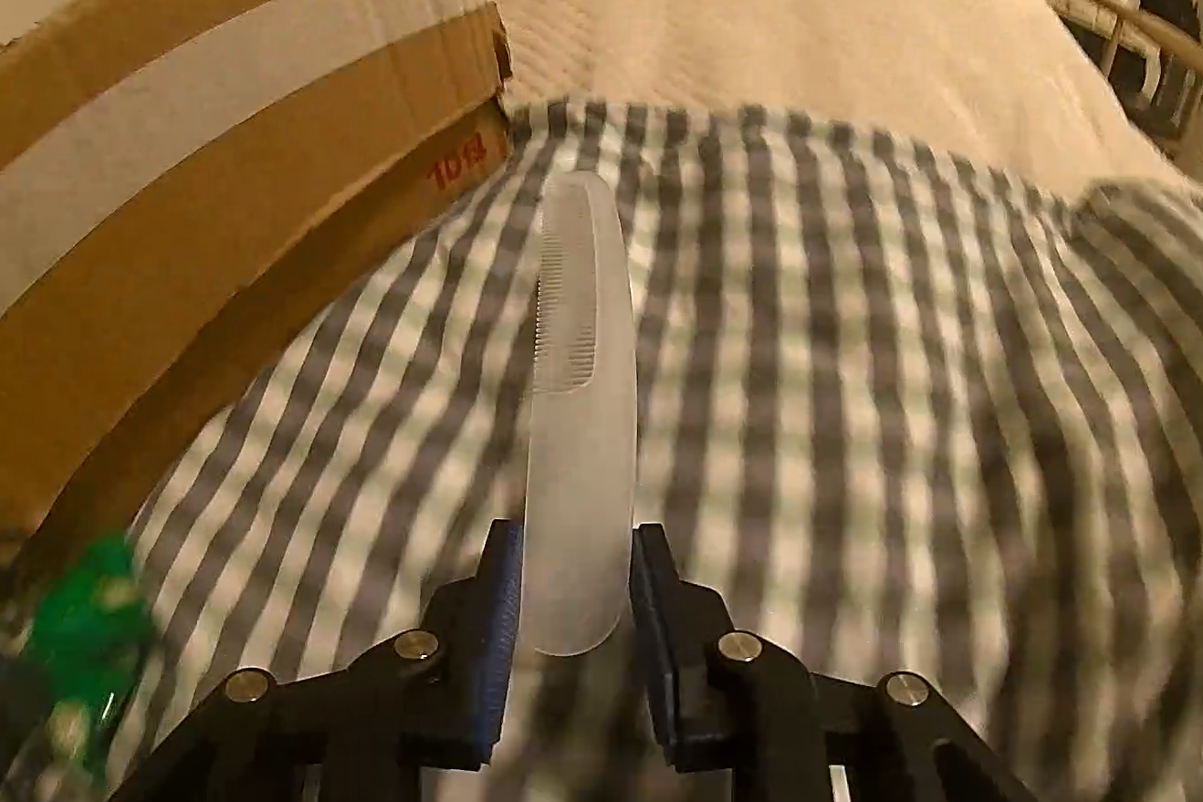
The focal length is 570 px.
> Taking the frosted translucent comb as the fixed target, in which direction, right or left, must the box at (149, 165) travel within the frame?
right
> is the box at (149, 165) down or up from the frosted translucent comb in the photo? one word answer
up
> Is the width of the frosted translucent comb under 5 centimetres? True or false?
true
